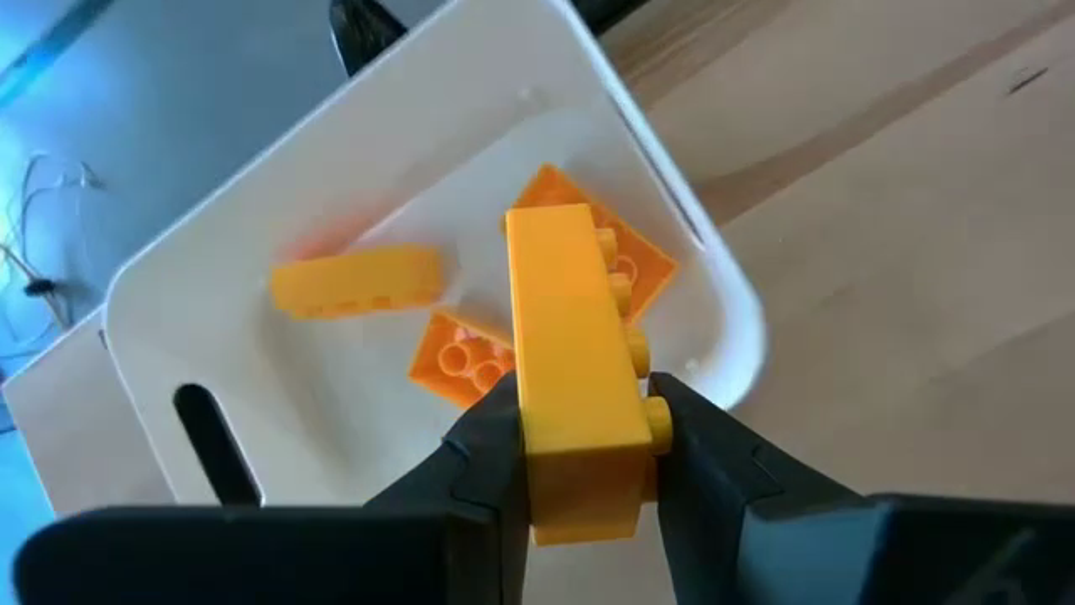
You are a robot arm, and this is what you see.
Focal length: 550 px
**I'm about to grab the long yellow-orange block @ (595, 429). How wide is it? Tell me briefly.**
The real width of the long yellow-orange block @ (595, 429) is roughly 24 millimeters.

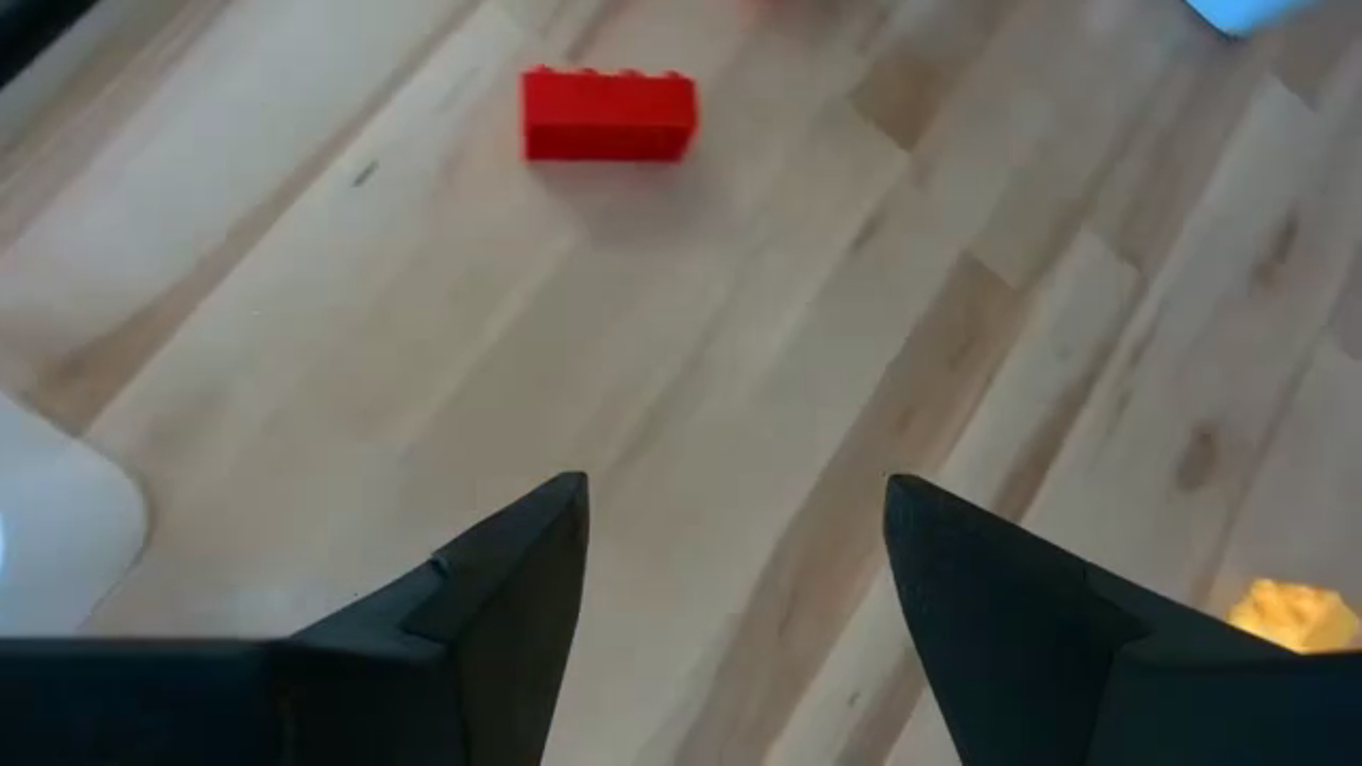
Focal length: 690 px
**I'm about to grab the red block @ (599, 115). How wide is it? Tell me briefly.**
The real width of the red block @ (599, 115) is roughly 30 millimeters.

